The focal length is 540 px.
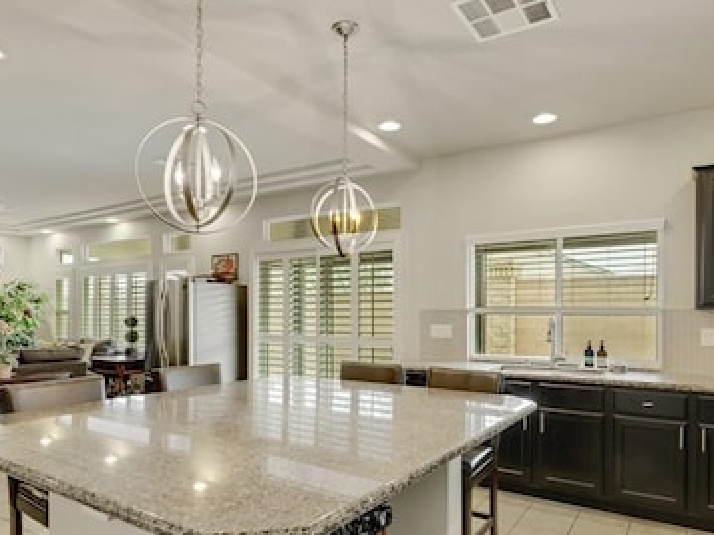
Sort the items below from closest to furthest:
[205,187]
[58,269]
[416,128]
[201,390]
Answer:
1. [205,187]
2. [201,390]
3. [416,128]
4. [58,269]

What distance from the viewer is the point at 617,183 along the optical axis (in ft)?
13.9

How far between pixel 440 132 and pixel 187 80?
201cm

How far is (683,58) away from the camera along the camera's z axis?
3.19m

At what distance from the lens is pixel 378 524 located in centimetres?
169

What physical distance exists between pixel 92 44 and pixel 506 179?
3273mm

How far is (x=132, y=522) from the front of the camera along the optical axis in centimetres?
110

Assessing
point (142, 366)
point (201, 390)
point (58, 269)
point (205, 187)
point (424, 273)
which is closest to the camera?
point (205, 187)

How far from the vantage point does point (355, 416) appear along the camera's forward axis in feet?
7.17

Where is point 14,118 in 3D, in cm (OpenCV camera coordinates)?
(-249, -106, 401)

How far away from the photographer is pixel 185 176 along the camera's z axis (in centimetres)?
218

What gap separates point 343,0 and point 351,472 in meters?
2.13

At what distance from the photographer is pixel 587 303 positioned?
14.1 ft

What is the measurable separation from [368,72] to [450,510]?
2516mm

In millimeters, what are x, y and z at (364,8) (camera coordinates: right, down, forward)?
(38, -1210, 2659)

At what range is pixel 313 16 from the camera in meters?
2.71

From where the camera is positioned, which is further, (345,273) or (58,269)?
(58,269)

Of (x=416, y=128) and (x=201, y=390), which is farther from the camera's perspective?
(x=416, y=128)

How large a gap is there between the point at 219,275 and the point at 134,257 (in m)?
1.96

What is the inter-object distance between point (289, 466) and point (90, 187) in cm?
566

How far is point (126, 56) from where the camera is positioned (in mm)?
3051

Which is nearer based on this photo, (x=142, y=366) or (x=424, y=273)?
(x=424, y=273)

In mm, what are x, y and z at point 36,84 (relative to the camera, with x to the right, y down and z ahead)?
(-1981, -1114, 3433)
